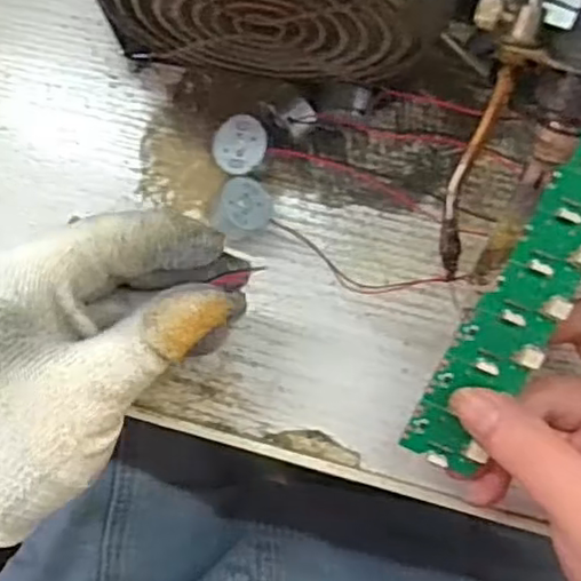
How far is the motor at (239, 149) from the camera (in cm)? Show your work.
Edge pixels: (239, 113), (239, 176)
Actual span ≈ 2.7 cm
Span in pixels = 176 − 113 = 63 px
Focal length ≈ 720 px
Distance from the camera = focal length × actual span ÷ span in pixels = 720 × 2.7 ÷ 63 = 30.9 cm
